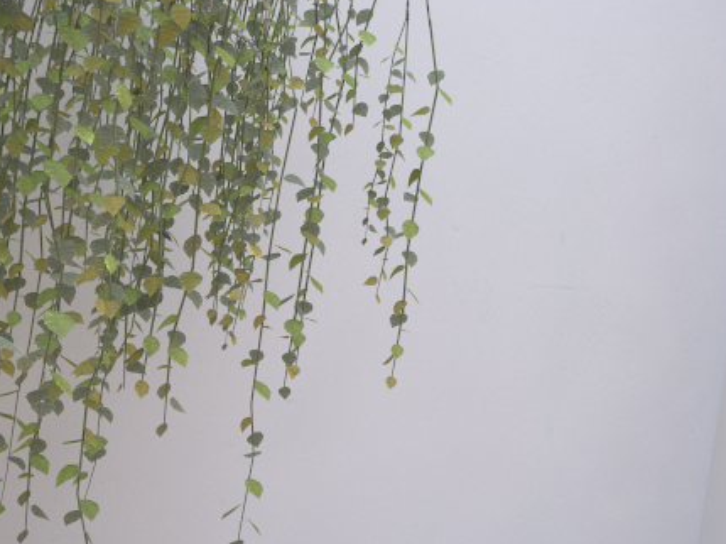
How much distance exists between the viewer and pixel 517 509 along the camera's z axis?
9.21ft

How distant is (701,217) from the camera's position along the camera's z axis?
2855 mm

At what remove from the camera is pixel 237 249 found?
189 cm

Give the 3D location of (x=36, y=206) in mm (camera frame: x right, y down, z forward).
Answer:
(-495, -99, 2606)

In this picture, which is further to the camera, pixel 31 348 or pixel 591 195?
pixel 591 195

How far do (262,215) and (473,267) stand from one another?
1.99 feet

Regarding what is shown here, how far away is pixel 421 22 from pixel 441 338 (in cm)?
58

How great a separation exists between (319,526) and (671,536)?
0.70 metres

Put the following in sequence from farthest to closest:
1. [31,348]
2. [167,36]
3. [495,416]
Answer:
[495,416] > [31,348] > [167,36]

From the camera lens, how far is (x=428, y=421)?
276 cm

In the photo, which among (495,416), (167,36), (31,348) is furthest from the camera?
(495,416)

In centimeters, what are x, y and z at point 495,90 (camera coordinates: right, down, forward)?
(23, -34, 275)

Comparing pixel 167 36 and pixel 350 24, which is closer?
pixel 167 36

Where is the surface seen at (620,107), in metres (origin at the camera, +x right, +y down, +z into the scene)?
(0.47, -0.33, 2.80)

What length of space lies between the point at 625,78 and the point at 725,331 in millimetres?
556

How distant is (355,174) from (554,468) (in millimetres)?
678

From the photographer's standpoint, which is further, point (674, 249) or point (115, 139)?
point (674, 249)

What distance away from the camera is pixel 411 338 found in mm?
2744

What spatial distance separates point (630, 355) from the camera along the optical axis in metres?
2.84

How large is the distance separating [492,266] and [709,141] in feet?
1.67

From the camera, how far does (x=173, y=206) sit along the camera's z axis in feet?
6.76

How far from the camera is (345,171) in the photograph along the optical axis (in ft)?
8.87

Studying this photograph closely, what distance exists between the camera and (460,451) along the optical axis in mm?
2777
